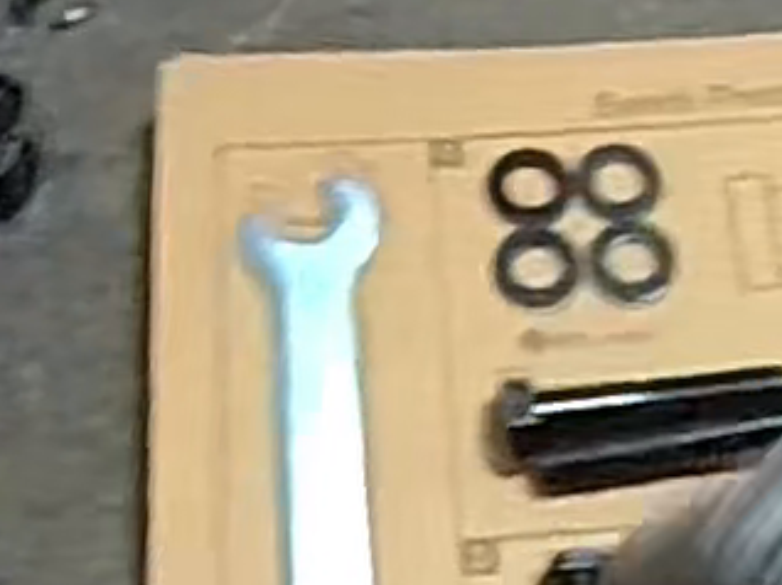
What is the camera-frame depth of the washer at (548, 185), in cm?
39.3
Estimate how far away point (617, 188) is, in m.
0.393
